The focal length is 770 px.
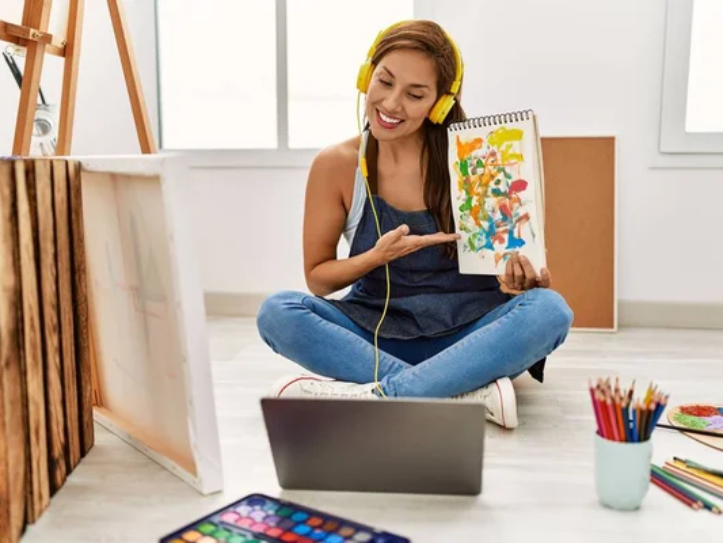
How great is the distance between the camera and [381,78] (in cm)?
152

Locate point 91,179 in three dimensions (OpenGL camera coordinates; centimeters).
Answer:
(-43, 14, -122)

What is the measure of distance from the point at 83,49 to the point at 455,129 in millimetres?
1668

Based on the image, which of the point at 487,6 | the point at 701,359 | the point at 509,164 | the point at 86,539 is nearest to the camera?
the point at 86,539

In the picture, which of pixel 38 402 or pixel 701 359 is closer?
pixel 38 402

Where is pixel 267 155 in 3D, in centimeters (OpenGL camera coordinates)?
(-32, 40, -263)

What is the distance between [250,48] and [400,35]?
1.26 metres

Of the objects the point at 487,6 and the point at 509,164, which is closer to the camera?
the point at 509,164

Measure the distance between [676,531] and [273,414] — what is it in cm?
56

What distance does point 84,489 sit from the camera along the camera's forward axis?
1168mm

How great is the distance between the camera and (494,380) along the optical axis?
1.44 m

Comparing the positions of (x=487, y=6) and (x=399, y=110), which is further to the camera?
(x=487, y=6)

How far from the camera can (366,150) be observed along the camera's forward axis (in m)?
1.64

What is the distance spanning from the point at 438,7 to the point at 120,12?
973 millimetres

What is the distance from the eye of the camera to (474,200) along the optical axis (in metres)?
1.52

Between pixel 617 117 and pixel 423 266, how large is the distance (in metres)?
1.14

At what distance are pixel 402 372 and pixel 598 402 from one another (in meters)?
0.48

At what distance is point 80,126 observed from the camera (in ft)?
8.82

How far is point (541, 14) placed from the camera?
7.86ft

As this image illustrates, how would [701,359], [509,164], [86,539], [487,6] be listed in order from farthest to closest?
[487,6] > [701,359] > [509,164] > [86,539]

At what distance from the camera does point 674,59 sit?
236 centimetres

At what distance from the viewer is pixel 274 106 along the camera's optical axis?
2.67 metres

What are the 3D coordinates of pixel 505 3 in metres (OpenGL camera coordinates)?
(0.45, 0.84, -2.41)
